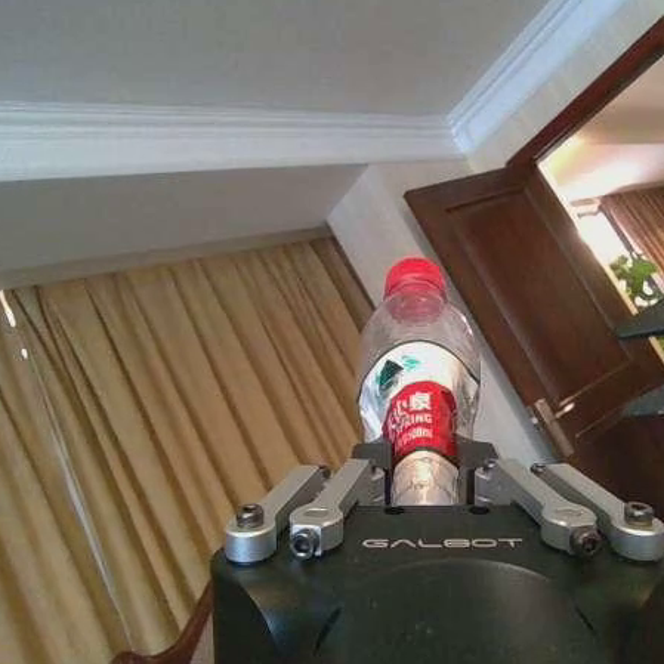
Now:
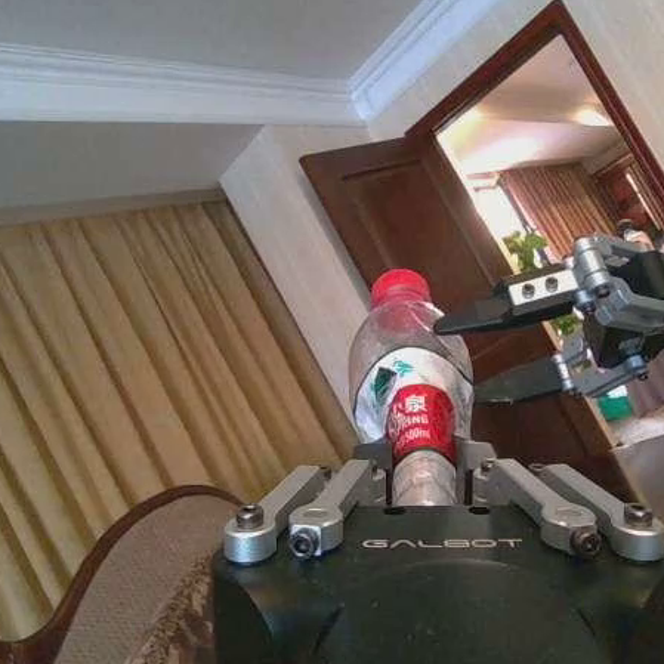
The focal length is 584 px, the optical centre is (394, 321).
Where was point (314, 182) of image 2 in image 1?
[417, 216]
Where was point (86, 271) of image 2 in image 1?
[207, 308]
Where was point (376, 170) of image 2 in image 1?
[478, 202]
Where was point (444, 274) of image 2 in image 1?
[551, 302]
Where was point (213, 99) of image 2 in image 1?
[322, 143]
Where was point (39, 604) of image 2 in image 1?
[167, 623]
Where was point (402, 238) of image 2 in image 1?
[507, 268]
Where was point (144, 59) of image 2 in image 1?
[260, 110]
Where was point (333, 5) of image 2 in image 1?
[434, 45]
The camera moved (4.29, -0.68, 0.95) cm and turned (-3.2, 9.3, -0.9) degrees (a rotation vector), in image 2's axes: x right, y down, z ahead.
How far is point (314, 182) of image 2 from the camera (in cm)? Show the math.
Match in image 1: (417, 216)
Lens distortion: small
With the camera's turn undone = (417, 216) rotated by (3.2, -9.3, 0.9) degrees = (323, 181)
Disparity in x = 323 − 314 = 9 px, too small to triangulate
Depth by eye ≈ 236.7 cm
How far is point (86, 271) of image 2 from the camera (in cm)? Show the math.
Match in image 1: (207, 308)
Lens distortion: small
With the camera's turn undone = (207, 308) rotated by (3.2, -9.3, 0.9) degrees = (95, 269)
Disparity in x = 95 − 86 = 9 px, too small to triangulate
Depth by eye ≈ 256.3 cm
